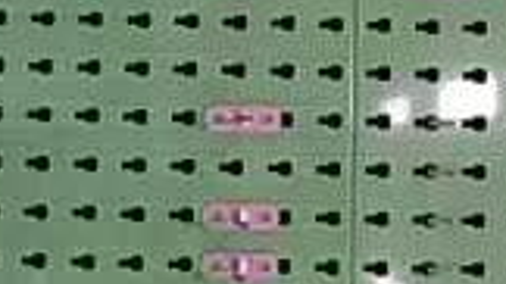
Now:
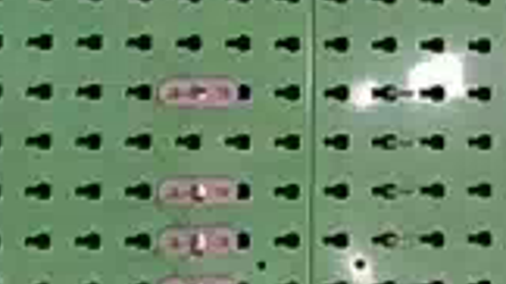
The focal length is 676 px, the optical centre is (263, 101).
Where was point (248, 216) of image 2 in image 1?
[289, 242]
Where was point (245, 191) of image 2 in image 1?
[286, 217]
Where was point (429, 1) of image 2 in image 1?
[472, 32]
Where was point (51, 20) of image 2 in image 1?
[100, 46]
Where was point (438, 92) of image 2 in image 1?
[480, 122]
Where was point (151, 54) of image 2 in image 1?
[196, 80]
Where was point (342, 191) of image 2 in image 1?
[382, 220]
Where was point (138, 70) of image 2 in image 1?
[184, 95]
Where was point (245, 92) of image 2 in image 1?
[287, 119]
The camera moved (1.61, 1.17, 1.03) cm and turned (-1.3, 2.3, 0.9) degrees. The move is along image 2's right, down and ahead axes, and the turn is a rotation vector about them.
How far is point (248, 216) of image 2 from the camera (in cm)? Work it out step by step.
Match in image 1: (289, 242)
Lens distortion: small
Without the rotation = (289, 242) rotated by (1.3, -2.3, -0.9) degrees = (264, 226)
Disparity in x = 264 - 248 = 16 px
Pixels from centre = 264 - 263 = 1 px
Depth = (focal length × move right - pixels from centre × move ahead) / disparity = (676 × 1.61 - 1 × 1.03) / 16 = (1088.36 - 1.03) / 16 = 1087.33 / 16 = 68.0 cm
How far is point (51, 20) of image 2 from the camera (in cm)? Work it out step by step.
Match in image 1: (100, 46)
Lens distortion: small
Without the rotation = (100, 46) rotated by (1.3, -2.3, -0.9) degrees = (70, 33)
Disparity in x = 70 - 51 = 19 px
Pixels from centre = 70 - 263 = -193 px
Depth = (focal length × move right - pixels from centre × move ahead) / disparity = (676 × 1.61 - (-193) × 1.03) / 19 = (1088.36 - (-198.79)) / 19 = 1287.15 / 19 = 67.7 cm
